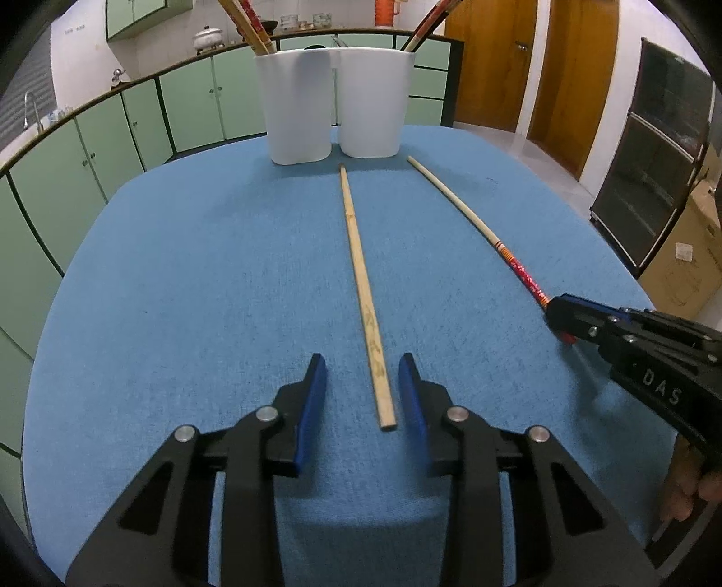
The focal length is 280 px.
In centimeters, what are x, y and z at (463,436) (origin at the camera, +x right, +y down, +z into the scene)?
(2.8, 4.0, 6.8)

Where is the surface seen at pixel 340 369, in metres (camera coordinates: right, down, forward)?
(-0.010, 0.034, 0.125)

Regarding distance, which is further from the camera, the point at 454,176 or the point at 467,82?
the point at 467,82

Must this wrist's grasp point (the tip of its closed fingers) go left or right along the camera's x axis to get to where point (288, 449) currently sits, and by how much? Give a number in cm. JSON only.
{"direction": "left", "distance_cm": 2.0}

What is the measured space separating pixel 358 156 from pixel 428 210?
11.5 centimetres

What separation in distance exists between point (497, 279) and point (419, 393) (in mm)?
106

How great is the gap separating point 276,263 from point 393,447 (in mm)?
125

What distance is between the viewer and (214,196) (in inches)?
8.91

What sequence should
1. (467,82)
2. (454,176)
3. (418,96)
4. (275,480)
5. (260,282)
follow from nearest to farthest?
(275,480), (260,282), (454,176), (418,96), (467,82)

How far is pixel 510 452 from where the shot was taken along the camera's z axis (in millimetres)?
64

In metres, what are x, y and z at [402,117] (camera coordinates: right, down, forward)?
(0.040, -0.185, 0.242)

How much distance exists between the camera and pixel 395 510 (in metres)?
0.085

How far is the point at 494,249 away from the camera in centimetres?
18.0

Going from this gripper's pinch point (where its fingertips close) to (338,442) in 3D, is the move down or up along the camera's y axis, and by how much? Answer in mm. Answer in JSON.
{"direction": "down", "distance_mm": 26}

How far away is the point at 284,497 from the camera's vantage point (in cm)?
8.7

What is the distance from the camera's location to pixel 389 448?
4.02 inches

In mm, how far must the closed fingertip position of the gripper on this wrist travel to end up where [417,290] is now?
55

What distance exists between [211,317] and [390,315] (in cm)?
10.1

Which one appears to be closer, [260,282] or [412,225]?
[260,282]

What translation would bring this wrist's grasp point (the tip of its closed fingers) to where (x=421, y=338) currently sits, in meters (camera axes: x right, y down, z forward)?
(0.029, -0.014, 0.005)

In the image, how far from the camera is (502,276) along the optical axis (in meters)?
0.164

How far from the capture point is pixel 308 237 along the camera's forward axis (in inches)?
7.23

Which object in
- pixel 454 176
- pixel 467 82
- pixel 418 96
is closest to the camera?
pixel 454 176

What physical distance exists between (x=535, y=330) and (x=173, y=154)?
2440mm

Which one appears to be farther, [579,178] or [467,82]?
[467,82]

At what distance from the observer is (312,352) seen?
13.0 cm

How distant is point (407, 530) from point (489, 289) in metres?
0.137
